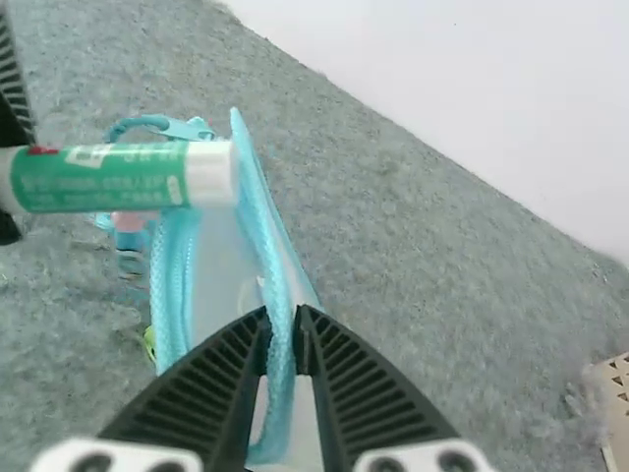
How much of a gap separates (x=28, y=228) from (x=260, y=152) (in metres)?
0.185

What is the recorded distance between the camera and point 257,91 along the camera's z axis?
43.1 centimetres

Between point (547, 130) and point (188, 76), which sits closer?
point (188, 76)

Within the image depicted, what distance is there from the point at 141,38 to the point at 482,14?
0.321 m

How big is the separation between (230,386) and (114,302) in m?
0.202

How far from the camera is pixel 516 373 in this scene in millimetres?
386

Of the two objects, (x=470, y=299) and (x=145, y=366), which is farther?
(x=470, y=299)

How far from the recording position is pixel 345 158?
1.429ft

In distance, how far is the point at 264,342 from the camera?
0.118 meters

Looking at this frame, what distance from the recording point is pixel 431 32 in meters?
0.457

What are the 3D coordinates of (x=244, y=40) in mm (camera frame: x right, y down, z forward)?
(-85, -207, 470)

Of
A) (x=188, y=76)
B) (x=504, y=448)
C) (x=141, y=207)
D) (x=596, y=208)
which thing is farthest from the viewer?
(x=596, y=208)

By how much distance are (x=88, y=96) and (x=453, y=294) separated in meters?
0.342

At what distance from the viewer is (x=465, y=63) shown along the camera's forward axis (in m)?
0.469

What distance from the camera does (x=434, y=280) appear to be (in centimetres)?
40.1

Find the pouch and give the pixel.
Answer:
(221, 285)

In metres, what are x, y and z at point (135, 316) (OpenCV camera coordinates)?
(-0.114, 0.048, 0.268)

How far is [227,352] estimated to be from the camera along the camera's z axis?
106mm
